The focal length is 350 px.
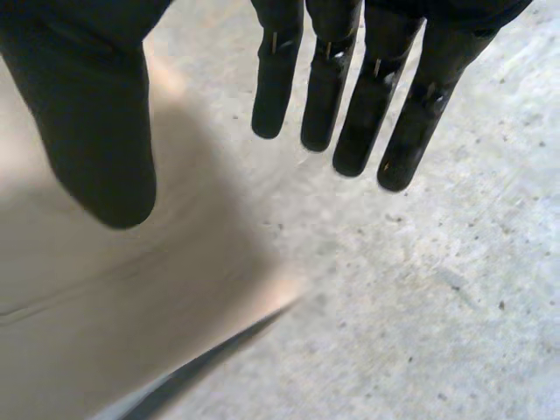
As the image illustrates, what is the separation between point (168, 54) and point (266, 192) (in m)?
0.360

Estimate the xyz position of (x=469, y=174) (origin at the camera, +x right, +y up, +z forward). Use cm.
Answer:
(31.3, 5.3, 55.6)

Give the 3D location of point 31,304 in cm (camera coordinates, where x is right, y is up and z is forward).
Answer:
(-39.3, -15.6, 54.5)

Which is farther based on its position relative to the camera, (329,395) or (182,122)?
(182,122)

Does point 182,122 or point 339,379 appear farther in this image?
point 182,122

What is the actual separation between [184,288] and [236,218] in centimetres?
13.6

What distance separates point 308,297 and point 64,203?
17.75 inches

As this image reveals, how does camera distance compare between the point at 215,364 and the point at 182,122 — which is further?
the point at 182,122

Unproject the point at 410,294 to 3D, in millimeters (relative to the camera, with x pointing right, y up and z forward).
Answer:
(195, -128, 502)

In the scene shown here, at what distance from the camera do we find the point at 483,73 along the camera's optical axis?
2.038 ft

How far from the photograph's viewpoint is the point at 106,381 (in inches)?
19.70

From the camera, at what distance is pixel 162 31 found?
2.295ft

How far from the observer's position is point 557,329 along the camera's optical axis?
0.468 meters

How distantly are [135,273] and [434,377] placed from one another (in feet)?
1.526

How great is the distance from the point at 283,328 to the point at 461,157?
1.309 ft

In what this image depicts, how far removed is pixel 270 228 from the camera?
0.552 m

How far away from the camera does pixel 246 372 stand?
0.489 metres

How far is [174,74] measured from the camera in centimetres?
66.5

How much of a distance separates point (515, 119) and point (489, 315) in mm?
339

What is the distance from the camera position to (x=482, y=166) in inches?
22.01

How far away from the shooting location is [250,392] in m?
0.480
